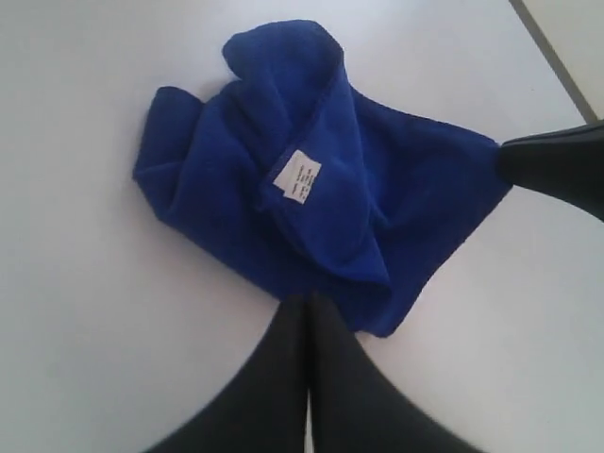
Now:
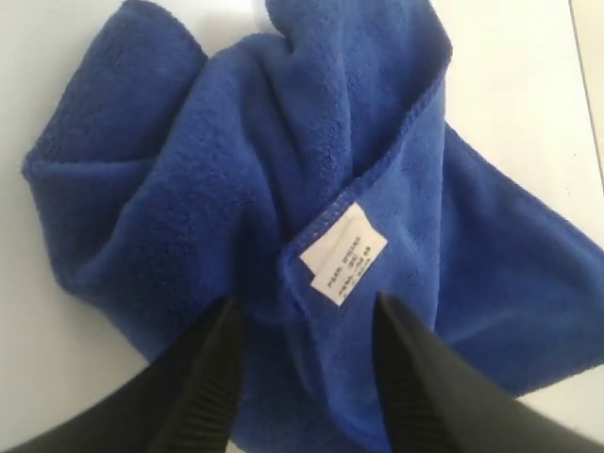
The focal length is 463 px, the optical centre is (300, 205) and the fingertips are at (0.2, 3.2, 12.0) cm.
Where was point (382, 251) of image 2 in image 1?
[320, 170]
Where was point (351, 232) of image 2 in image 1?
[298, 164]
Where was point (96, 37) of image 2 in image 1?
[149, 111]
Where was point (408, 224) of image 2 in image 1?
[337, 155]
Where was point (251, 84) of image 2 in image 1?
[228, 108]
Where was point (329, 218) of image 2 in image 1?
[284, 160]
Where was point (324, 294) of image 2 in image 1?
[292, 199]
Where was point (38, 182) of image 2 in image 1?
[139, 180]
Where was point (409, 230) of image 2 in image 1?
[338, 158]
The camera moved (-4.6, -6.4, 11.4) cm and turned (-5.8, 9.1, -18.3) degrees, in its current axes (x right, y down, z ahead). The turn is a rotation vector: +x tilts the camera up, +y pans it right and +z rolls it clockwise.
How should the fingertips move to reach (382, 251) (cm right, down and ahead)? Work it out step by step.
Match in image 1: (320, 170)
Lens distortion: small
With the camera's turn undone = (320, 170) rotated by (5.8, -9.1, 18.3) degrees = (265, 119)
Disparity in y = 119 - 251 = -132 px
Pixels from centre = 119 - 205 = -86 px
Depth = (focal length * move down - pixels from centre * move ahead) / disparity = (463 * (-6.4) - (-86) * 11.4) / (-132) = (-2963.2 - (-980.4)) / (-132) = -1982.8 / (-132) = 15.0 cm
Right of the camera = (x - centre x) * depth / focal length = (382 - 300) * 15.0 / 463 = 2.7 cm
Down from the camera = (y - centre y) * depth / focal length = (251 - 205) * 15.0 / 463 = 1.5 cm
From the fingertips = (right, down, depth) - fingertips = (2.7, 1.5, 15.0) - (0.2, 3.2, 12.0) = (2.5, -1.7, 3.0) cm
If I closed now, would that point be between the fingertips? no
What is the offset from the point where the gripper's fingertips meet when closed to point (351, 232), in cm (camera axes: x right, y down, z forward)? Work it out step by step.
Match in image 1: (298, 164)
Lens distortion: small
With the camera's turn undone = (298, 164) rotated by (5.8, -9.1, 18.3) degrees = (245, 106)
Disparity in y = 106 - 232 = -126 px
Pixels from centre = 106 - 205 = -99 px
Depth = (focal length * move down - pixels from centre * move ahead) / disparity = (463 * (-6.4) - (-99) * 11.4) / (-126) = (-2963.2 - (-1128.6)) / (-126) = -1834.6 / (-126) = 14.6 cm
Right of the camera = (x - centre x) * depth / focal length = (351 - 300) * 14.6 / 463 = 1.6 cm
Down from the camera = (y - centre y) * depth / focal length = (232 - 205) * 14.6 / 463 = 0.9 cm
From the fingertips = (right, down, depth) - fingertips = (1.6, 0.9, 14.6) - (0.2, 3.2, 12.0) = (1.4, -2.3, 2.6) cm
If I closed now, would that point be between the fingertips? no
